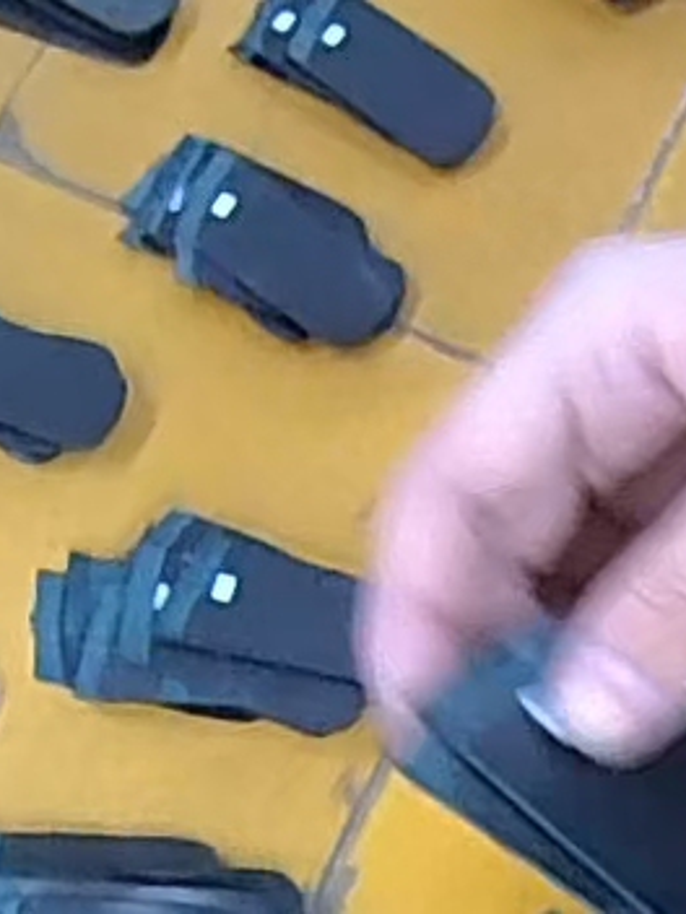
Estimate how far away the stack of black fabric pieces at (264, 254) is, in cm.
53.0
